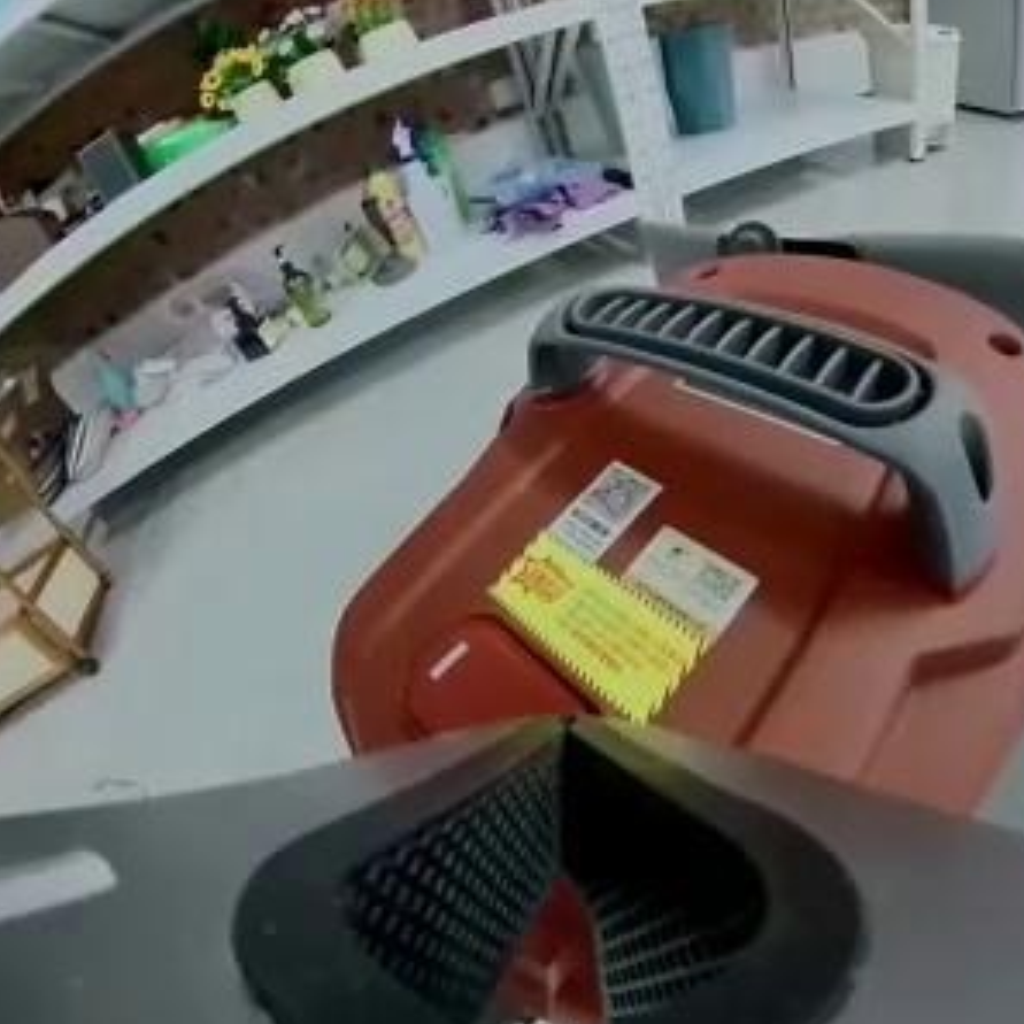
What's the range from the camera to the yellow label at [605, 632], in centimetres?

12.9

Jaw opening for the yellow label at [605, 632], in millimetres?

26

